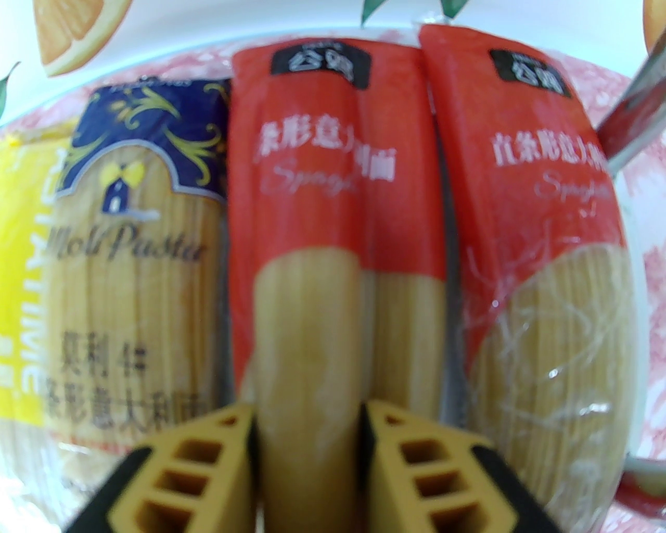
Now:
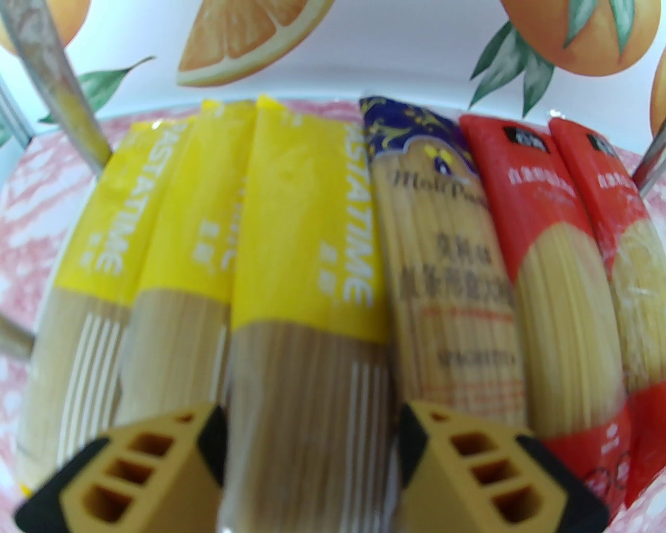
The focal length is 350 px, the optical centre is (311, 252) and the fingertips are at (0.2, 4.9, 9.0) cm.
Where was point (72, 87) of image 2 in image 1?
out of view
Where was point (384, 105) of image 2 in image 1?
[96, 103]
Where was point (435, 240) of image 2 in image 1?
[61, 342]
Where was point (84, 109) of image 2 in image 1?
out of view
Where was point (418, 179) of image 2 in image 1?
[68, 238]
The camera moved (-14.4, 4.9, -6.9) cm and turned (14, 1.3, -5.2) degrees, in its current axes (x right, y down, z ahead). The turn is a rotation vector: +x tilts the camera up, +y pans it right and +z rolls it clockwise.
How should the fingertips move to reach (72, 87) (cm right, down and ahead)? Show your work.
In image 1: out of view, so can't triangulate
Estimated depth ≈ 17.6 cm
Right of the camera ≈ -16.9 cm
Down from the camera ≈ -11.7 cm
Offset = (right, down, depth) - fingertips = (-16.9, -11.7, 17.6) - (0.2, 4.9, 9.0) = (-17.1, -16.6, 8.6) cm
Between the fingers? no
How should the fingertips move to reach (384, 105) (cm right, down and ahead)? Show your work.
In image 1: (96, 103)
Lens distortion: too large to triangulate
Estimated depth ≈ 20.5 cm
Right of the camera ≈ 4.6 cm
Down from the camera ≈ -9.4 cm
Offset = (right, down, depth) - fingertips = (4.6, -9.4, 20.5) - (0.2, 4.9, 9.0) = (4.4, -14.3, 11.5) cm
Between the fingers? no
